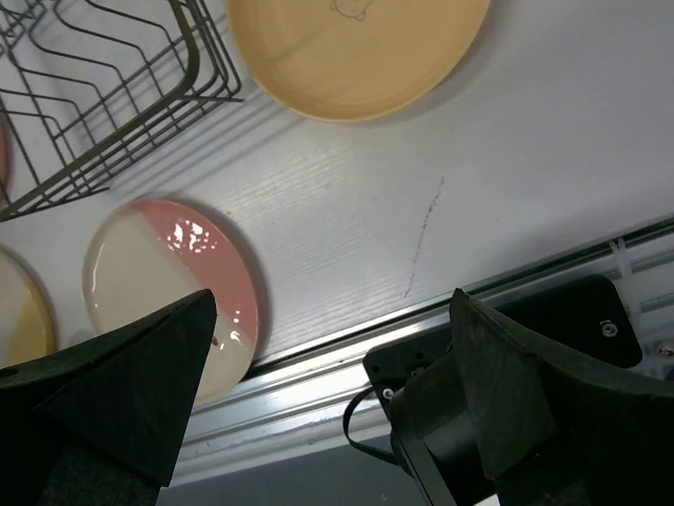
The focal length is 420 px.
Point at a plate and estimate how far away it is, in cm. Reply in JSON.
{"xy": [340, 60], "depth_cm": 32.2}
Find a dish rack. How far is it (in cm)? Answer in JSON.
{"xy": [106, 78], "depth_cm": 39.0}
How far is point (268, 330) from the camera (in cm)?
39.0
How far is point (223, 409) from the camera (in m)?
0.42
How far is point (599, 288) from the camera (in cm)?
29.1
